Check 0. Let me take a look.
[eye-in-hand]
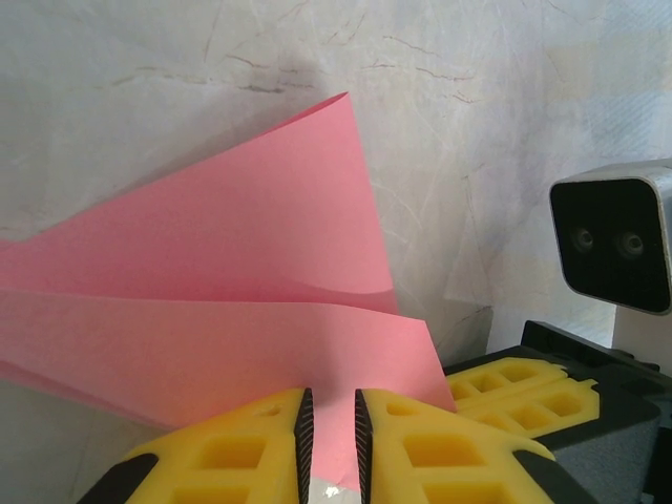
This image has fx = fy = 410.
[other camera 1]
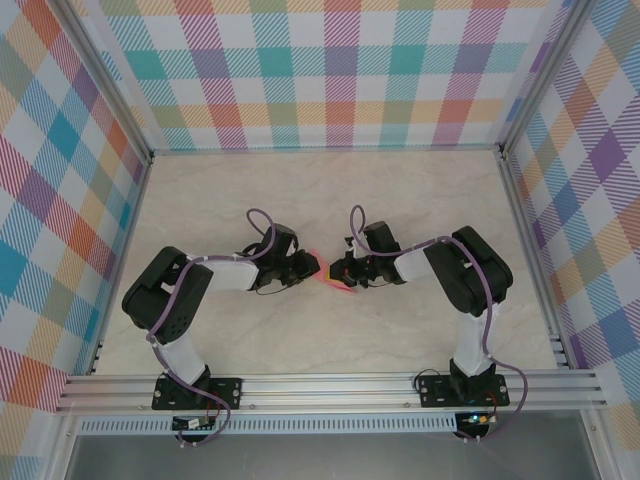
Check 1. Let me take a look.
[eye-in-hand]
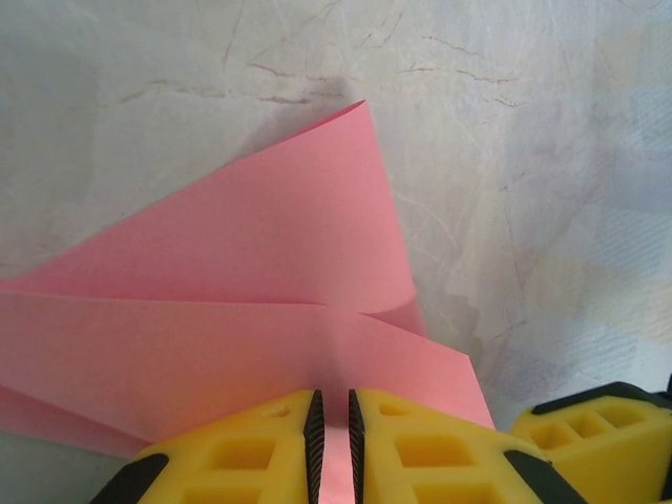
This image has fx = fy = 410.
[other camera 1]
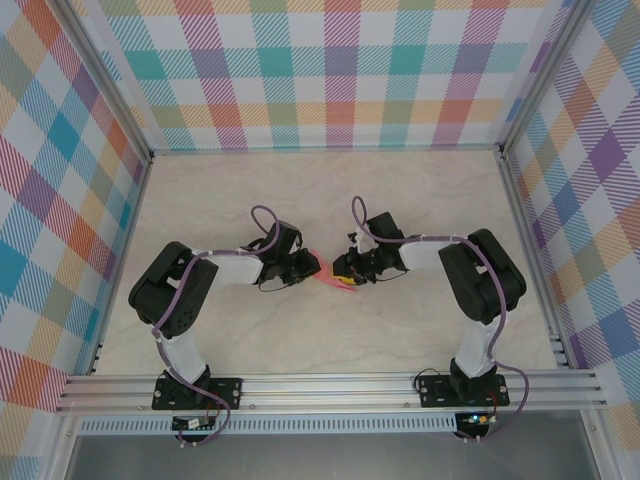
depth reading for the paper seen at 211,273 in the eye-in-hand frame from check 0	3 inches
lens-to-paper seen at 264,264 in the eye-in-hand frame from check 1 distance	3 inches
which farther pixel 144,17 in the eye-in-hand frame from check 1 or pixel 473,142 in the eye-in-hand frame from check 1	Pixel 473,142 in the eye-in-hand frame from check 1
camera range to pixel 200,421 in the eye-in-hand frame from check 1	3 inches
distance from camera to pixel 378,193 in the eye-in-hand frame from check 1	4 inches
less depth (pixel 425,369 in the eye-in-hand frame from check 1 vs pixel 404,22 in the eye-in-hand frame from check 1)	Pixel 404,22 in the eye-in-hand frame from check 1
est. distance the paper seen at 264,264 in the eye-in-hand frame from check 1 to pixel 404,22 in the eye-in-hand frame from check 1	2 inches
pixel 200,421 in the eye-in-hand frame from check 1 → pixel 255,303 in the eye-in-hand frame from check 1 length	1 inch
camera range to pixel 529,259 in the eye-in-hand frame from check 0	7 inches
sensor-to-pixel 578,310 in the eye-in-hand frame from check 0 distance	10 inches
